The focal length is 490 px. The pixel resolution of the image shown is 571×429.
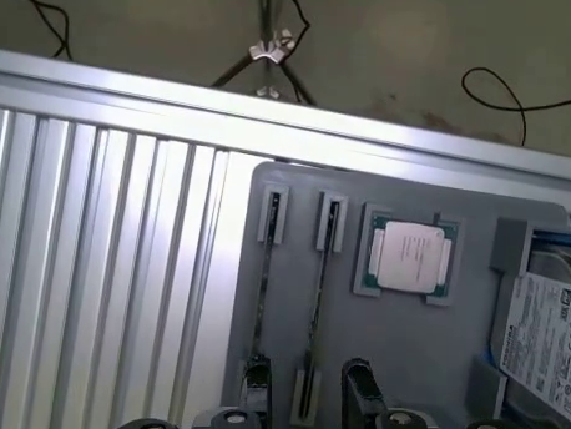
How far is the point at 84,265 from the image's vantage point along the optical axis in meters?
0.316

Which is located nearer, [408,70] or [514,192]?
[514,192]

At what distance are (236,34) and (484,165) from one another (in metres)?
0.957

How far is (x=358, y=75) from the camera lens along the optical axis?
3.908 ft

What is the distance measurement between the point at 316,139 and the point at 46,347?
0.738 feet

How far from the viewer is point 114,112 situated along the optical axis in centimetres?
31.5

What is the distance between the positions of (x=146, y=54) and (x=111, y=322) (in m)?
0.971

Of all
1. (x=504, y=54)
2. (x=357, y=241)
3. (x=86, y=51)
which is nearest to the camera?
(x=357, y=241)

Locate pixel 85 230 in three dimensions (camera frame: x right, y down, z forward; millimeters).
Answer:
(-131, 10, 316)

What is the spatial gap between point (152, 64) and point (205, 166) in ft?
3.055

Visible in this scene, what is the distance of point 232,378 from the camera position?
314 mm

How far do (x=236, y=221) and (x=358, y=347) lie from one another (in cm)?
11.4

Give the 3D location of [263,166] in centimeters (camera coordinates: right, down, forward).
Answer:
(-1.4, -3.1, 31.6)

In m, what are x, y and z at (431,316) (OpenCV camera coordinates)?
(0.094, 0.066, 0.319)

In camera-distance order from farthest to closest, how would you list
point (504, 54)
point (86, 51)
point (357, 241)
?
point (504, 54) > point (86, 51) > point (357, 241)

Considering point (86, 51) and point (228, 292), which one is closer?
point (228, 292)

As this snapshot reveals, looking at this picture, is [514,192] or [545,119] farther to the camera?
[545,119]

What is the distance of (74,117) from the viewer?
1.026 feet

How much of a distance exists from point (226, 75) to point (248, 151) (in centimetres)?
57.9

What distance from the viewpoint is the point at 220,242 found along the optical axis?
0.319 metres

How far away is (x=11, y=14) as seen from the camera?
1.129 m

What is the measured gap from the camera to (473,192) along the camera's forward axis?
32.0cm

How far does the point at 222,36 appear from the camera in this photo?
1165mm
